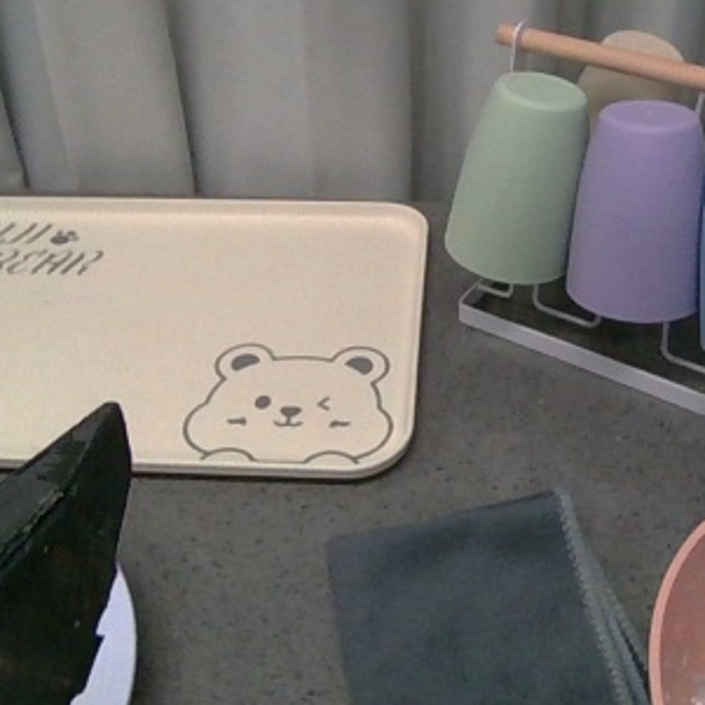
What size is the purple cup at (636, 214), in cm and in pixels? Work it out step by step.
True span ≈ 11.8 cm
Edges: (630, 322), (644, 102)
Span in the image = √((644 − 630)² + (322 − 102)²) = 220 px
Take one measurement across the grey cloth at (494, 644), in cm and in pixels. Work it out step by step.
True span ≈ 12.2 cm
Edges: (348, 676), (625, 617)
Span in the image = √((625 − 348)² + (676 − 617)²) = 283 px
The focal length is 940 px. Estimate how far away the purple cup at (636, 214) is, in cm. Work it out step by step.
Depth = focal length × true span / span in the image = 940 × 11.8 / 220 = 50.4 cm
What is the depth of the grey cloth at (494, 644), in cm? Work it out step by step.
Depth = focal length × true span / span in the image = 940 × 12.2 / 283 = 40.5 cm
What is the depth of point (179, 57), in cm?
71.8
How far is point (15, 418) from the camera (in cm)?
53.6
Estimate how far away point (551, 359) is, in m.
0.576
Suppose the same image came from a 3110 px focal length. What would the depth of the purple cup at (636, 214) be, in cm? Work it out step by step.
Depth = focal length × true span / span in the image = 3110 × 11.8 / 220 = 166.8 cm
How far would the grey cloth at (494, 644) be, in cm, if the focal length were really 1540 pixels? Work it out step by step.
Depth = focal length × true span / span in the image = 1540 × 12.2 / 283 = 66.4 cm
